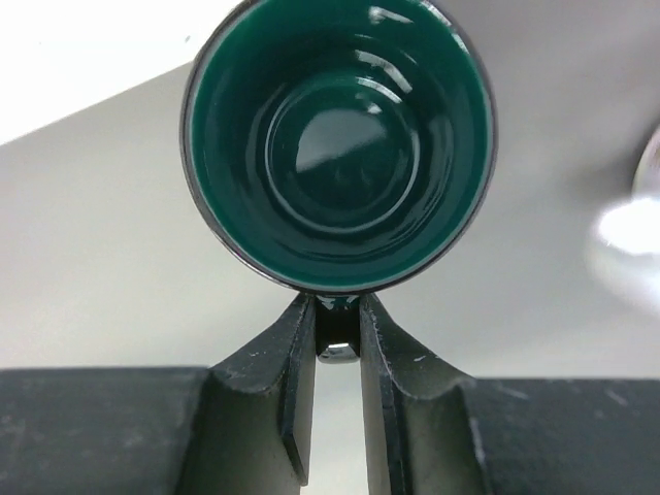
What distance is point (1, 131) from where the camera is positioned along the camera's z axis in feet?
0.68

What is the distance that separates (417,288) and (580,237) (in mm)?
87

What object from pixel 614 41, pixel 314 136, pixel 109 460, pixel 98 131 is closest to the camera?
pixel 109 460

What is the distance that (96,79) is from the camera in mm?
200

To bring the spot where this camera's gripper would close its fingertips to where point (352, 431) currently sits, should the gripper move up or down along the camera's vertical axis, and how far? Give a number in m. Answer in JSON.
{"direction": "down", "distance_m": 0.091}

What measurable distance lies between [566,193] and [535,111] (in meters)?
0.04

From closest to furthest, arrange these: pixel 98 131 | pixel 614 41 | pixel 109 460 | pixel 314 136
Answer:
pixel 109 460
pixel 314 136
pixel 614 41
pixel 98 131

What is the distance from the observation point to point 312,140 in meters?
0.15

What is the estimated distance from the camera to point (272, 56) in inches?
5.28

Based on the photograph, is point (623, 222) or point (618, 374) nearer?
point (623, 222)

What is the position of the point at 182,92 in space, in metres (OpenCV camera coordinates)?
(-0.076, -0.078, 0.199)

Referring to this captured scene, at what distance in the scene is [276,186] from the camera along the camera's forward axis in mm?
154

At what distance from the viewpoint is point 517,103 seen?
0.628 feet

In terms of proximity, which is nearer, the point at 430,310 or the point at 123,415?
the point at 123,415

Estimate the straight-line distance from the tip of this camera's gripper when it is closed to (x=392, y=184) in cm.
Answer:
4.8

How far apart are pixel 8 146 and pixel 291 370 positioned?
0.22 metres

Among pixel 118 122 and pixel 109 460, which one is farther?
pixel 118 122

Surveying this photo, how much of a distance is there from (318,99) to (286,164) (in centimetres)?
2.7

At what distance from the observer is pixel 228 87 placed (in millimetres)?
131

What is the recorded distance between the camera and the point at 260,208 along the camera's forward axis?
150 millimetres

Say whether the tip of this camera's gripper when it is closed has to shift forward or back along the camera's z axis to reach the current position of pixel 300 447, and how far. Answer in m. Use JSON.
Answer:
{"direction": "back", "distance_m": 0.071}

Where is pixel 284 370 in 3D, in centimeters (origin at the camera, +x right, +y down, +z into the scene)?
(-1.0, 2.4, 7.8)

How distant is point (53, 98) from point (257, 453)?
0.23m

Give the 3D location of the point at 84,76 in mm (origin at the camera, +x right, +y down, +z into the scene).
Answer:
(-126, -86, 200)

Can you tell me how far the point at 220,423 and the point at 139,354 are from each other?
0.747ft

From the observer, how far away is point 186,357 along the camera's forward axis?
235 millimetres

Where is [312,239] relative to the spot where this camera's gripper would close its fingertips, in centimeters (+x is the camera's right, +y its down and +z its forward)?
(-0.9, -2.2, 0.4)
